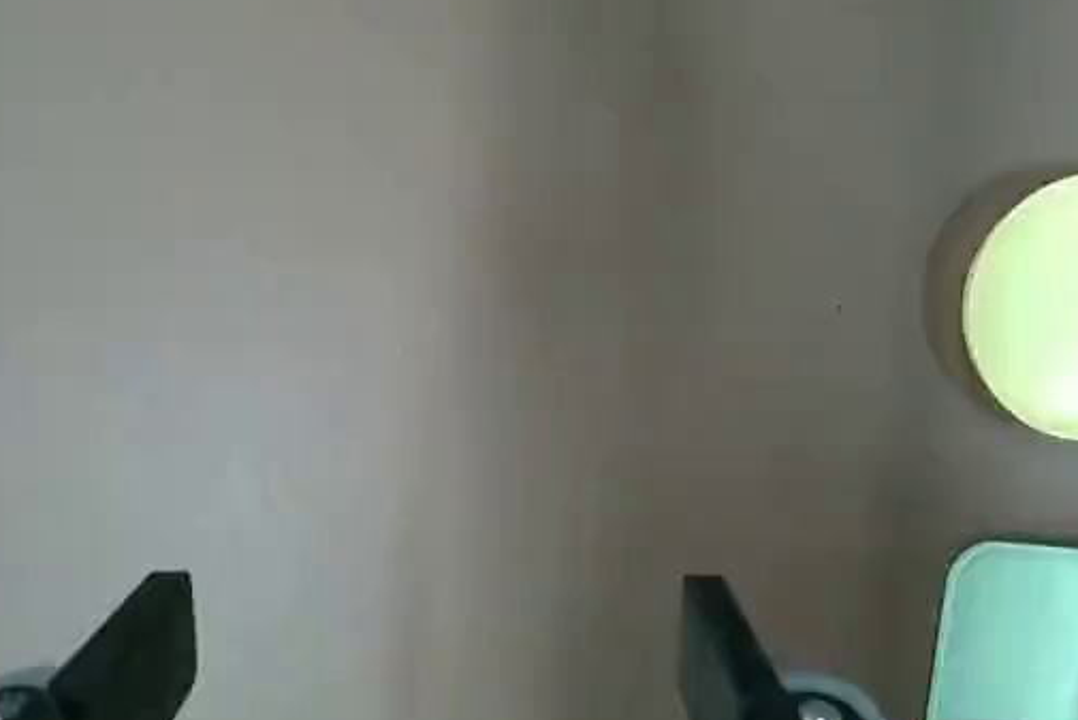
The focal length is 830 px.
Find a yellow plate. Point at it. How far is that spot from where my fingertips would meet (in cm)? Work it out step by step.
Where the fingertips would meet: pixel (442, 588), depth ≈ 15.6 cm
Yellow plate: pixel (1064, 302), depth ≈ 58.0 cm
Forward = object depth − fingertip depth = 58.0 − 15.6 = 42.4 cm
Right of the fingertips ≈ 41.7 cm
Down from the fingertips ≈ -6.3 cm
Total distance = √(forward² + right² + down²) = √(42.4² + 41.7² + (-6.3)²) = 59.8 cm
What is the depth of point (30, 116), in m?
0.533
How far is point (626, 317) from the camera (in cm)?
56.6
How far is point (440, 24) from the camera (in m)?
0.547
